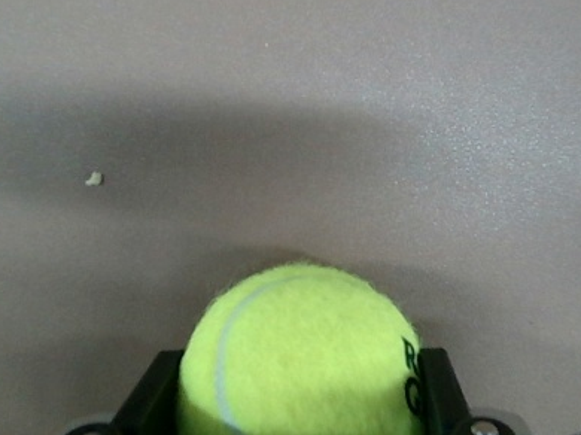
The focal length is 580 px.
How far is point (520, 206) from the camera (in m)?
0.183
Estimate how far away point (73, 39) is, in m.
0.180
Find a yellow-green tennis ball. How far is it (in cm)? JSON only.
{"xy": [298, 386], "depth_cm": 12.9}
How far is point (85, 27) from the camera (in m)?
0.180
